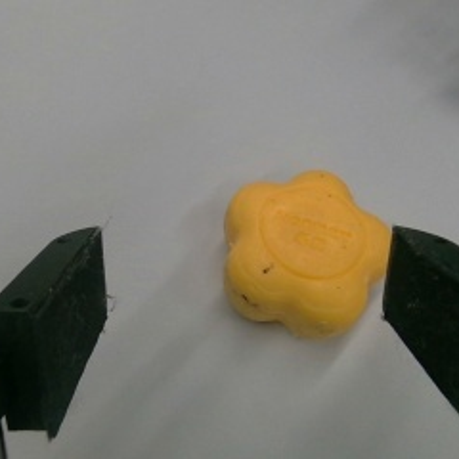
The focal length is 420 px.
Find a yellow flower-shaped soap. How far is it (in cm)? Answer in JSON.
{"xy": [308, 243], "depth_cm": 14.6}
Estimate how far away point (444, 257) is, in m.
0.08
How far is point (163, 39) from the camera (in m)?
0.25
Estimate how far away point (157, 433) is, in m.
0.15
